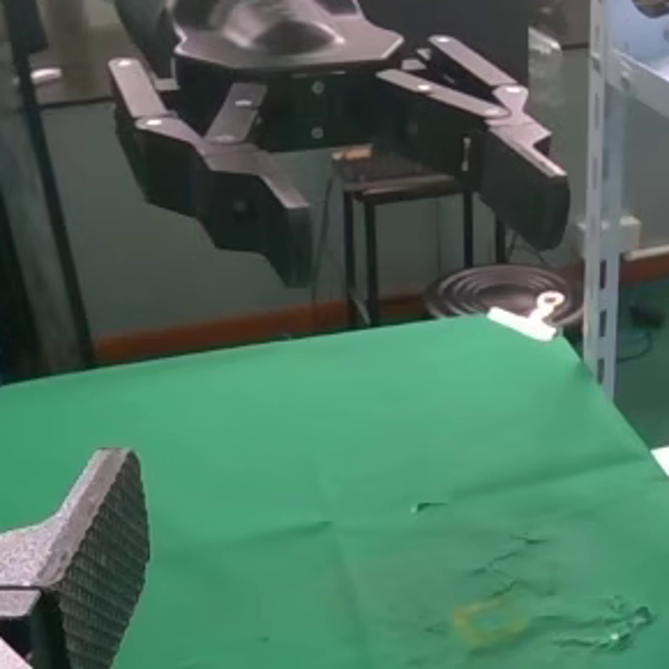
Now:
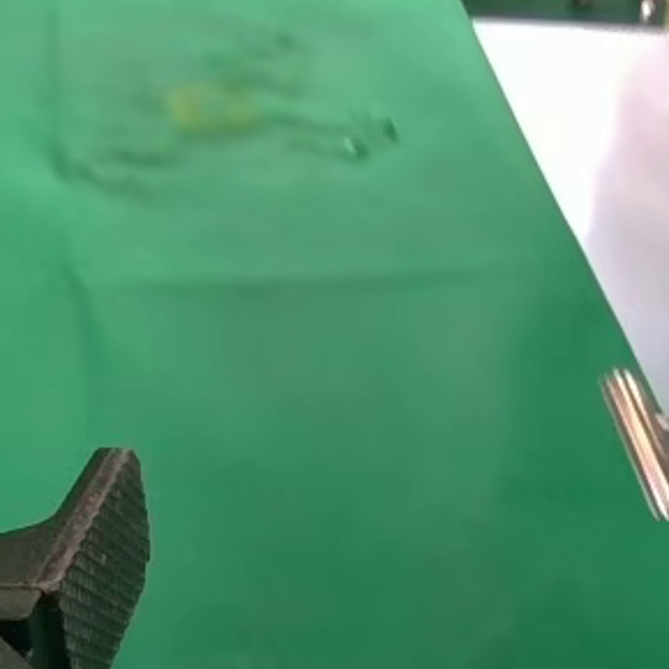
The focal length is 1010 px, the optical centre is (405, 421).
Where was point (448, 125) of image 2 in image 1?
out of view
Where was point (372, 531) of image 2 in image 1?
out of view
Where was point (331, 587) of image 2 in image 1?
out of view
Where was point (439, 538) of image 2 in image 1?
out of view
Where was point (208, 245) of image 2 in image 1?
out of view
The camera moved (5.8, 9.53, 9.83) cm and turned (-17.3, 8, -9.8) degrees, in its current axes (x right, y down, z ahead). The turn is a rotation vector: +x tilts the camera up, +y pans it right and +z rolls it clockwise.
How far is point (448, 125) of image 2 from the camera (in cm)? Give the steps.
In image 1: out of view, so can't triangulate
Estimated depth ≈ 53.9 cm
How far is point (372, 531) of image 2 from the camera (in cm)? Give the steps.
In image 1: out of view, so can't triangulate
Estimated depth ≈ 37.5 cm
